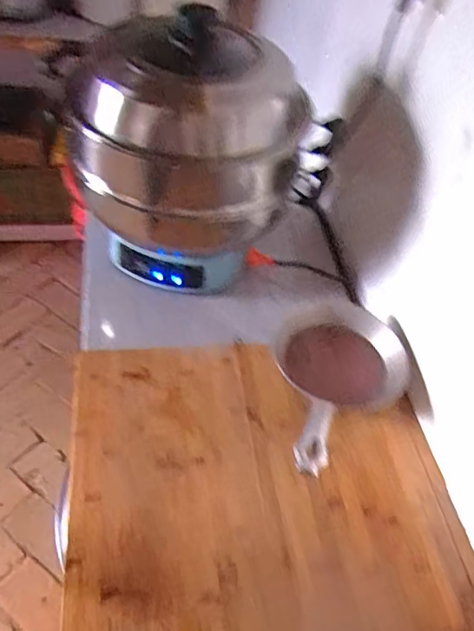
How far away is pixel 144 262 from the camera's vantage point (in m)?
0.893

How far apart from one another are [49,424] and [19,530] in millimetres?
319

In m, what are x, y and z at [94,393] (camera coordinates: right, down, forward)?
(-0.209, 0.114, 0.778)

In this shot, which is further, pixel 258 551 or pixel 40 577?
pixel 40 577

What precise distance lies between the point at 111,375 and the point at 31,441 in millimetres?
914

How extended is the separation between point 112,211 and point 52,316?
3.978 ft

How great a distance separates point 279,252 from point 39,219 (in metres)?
1.442

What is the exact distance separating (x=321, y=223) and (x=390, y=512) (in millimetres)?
464

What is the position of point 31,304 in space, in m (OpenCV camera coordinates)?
(-0.751, -0.042, 1.942)

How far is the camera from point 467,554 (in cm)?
67.4

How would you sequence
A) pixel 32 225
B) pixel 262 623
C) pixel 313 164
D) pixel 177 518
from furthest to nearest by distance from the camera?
1. pixel 32 225
2. pixel 313 164
3. pixel 177 518
4. pixel 262 623

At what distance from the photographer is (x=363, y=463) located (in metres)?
0.726

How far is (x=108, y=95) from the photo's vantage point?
72.2 centimetres

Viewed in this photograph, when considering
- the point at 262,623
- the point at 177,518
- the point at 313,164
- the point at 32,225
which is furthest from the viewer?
the point at 32,225

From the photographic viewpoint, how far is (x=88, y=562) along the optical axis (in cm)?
61.9

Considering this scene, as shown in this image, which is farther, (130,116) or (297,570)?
(130,116)

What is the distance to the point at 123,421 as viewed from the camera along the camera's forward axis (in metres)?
0.747

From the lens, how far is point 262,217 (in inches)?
31.98

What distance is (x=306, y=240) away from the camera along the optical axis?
0.925 meters

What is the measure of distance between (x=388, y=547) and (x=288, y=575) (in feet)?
0.444

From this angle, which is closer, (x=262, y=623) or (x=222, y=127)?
(x=262, y=623)

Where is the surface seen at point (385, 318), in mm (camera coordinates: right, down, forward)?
(253, 4, 908)

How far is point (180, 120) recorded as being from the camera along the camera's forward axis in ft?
2.251
